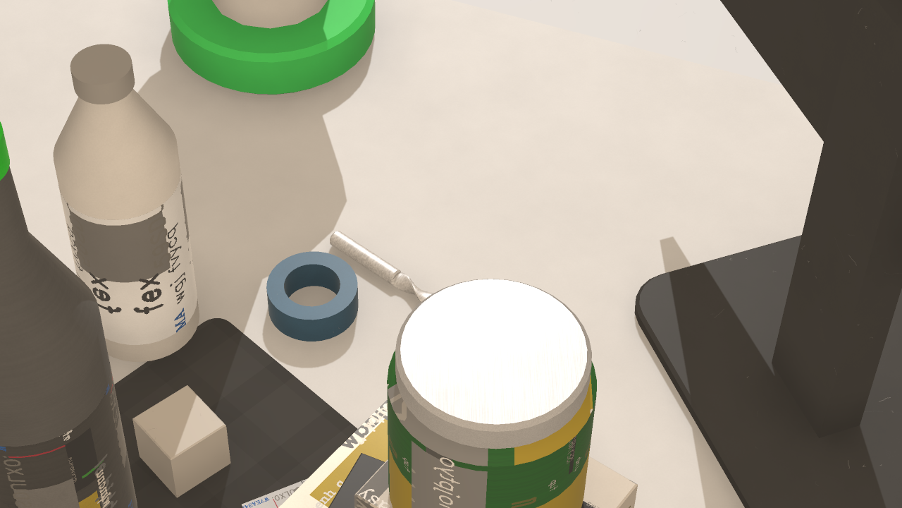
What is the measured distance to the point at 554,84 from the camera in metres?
1.171

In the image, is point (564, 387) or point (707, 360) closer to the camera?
point (564, 387)

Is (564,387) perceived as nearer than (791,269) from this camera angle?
Yes

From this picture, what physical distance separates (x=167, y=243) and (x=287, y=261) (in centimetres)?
10.2

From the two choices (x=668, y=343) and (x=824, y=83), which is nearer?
(x=824, y=83)

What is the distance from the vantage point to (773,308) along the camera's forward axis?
3.386ft

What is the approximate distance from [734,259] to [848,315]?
0.162 m

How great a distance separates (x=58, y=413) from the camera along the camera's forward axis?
77.8 cm

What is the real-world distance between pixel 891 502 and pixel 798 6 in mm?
262

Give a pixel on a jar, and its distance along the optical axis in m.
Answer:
(490, 401), 0.697 m

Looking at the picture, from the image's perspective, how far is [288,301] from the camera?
101.7 centimetres

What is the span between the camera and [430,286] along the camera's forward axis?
41.43 inches

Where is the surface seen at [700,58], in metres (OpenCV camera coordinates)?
(0.295, -0.230, 2.135)

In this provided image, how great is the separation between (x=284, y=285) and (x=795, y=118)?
35.5 cm

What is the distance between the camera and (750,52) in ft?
7.033

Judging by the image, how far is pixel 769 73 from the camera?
6.952ft

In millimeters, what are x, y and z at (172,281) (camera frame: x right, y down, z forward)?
(-151, 15, 975)

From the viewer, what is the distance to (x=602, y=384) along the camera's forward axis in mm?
1005
